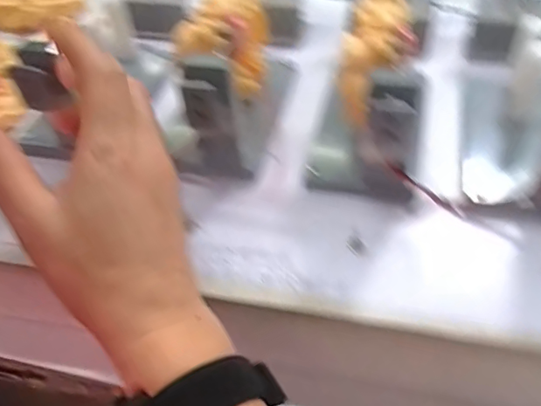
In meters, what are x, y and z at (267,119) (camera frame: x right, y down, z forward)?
(-0.002, -0.057, 0.358)

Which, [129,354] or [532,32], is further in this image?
[532,32]

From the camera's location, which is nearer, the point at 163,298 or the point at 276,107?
the point at 163,298

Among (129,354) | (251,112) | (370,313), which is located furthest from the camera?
(251,112)

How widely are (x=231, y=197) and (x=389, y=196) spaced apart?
9.5 cm

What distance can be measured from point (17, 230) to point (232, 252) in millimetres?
108

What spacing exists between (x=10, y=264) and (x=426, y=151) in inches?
9.96

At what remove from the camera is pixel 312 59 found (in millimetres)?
410

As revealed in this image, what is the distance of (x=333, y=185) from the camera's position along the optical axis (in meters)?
0.314

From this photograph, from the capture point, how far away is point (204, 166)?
0.330 meters

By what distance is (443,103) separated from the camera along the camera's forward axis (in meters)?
0.368

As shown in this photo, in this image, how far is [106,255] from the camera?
8.98 inches

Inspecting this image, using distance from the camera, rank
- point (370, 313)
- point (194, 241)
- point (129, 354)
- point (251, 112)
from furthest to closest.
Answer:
point (251, 112)
point (194, 241)
point (370, 313)
point (129, 354)

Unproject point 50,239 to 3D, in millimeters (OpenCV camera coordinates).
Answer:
(-93, 15, 231)

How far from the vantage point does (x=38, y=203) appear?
0.231 meters

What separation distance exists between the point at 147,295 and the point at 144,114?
0.086 meters

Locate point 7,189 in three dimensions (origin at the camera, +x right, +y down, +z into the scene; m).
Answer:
(-0.110, -0.006, 0.229)

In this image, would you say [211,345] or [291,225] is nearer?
[211,345]

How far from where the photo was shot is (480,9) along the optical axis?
0.377m

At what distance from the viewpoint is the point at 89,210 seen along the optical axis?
0.750 ft

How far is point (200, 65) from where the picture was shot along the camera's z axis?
275 mm

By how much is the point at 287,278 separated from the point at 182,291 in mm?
61

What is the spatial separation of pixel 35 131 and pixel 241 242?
16.0 centimetres
